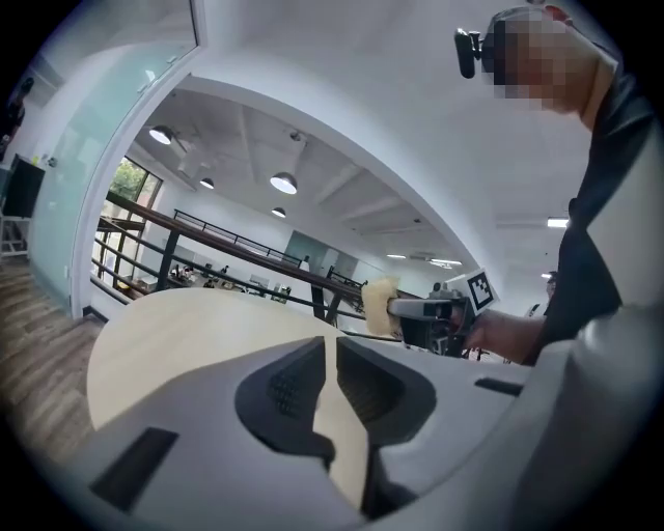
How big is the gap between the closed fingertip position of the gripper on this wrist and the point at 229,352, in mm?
440

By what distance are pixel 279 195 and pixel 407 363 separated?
6626 mm

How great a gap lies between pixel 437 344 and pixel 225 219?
6945mm

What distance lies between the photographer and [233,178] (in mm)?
5049

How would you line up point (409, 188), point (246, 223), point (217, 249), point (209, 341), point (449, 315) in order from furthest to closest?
point (246, 223)
point (409, 188)
point (217, 249)
point (209, 341)
point (449, 315)

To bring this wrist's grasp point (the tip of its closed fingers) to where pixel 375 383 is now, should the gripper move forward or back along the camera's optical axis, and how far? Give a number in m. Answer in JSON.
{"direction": "back", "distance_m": 0.042}

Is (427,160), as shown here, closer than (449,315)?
No

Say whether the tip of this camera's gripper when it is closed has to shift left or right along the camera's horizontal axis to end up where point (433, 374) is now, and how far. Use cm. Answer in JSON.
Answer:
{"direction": "right", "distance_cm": 3.5}

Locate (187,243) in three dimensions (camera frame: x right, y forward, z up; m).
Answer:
(-5.543, 4.787, 0.748)

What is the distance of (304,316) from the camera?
89.7 cm

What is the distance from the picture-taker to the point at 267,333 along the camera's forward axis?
21.89 inches

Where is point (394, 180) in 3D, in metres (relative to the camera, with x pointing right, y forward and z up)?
(0.650, 1.410, 0.825)

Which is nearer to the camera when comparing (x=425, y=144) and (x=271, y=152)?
(x=425, y=144)

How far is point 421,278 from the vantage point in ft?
20.506

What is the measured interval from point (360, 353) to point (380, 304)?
164mm

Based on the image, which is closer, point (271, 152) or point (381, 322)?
point (381, 322)

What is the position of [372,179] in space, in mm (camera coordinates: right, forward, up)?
(1092, 3668, 2123)

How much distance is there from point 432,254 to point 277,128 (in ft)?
22.560

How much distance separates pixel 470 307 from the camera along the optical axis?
0.649 ft

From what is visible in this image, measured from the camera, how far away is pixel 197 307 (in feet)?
1.586

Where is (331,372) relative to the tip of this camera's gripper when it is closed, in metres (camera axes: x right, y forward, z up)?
(-0.004, 0.355, -0.322)

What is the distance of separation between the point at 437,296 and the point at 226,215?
22.715ft

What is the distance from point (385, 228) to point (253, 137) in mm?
5227

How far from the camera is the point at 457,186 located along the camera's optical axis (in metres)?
1.794

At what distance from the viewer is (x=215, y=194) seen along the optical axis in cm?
504.6

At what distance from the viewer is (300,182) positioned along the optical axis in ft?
16.522

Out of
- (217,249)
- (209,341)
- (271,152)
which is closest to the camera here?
(209,341)
